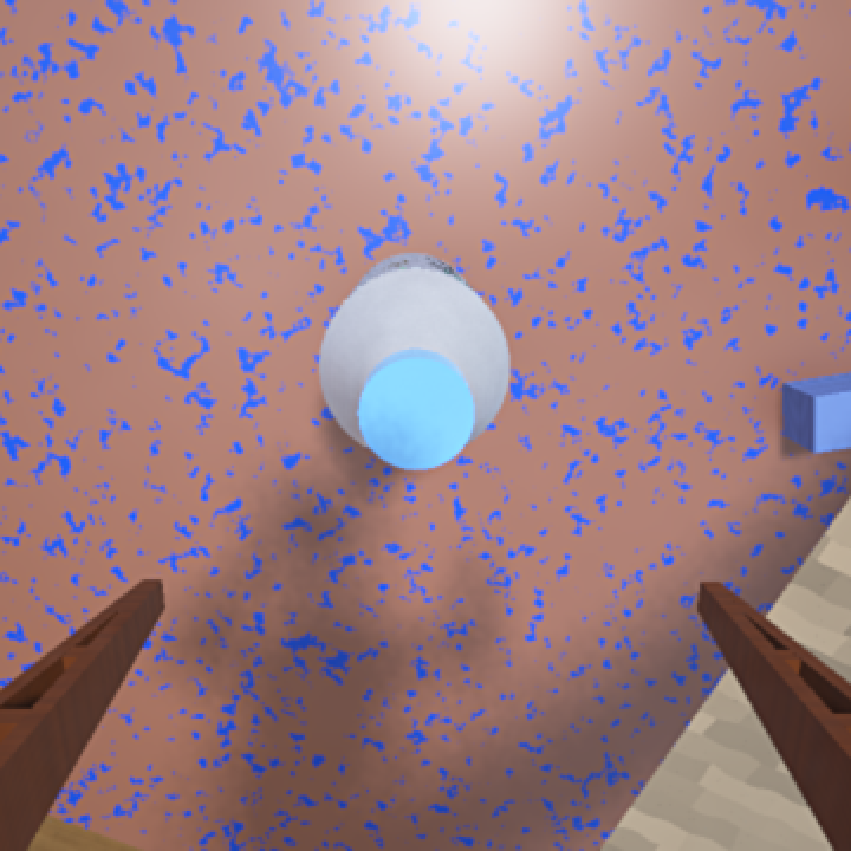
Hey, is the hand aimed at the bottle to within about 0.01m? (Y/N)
N
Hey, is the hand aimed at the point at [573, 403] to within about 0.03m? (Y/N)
N
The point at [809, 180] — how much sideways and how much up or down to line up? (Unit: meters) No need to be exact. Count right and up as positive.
[+0.18, +0.08]
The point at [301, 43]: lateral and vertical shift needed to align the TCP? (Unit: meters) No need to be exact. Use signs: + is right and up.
[-0.06, +0.14]
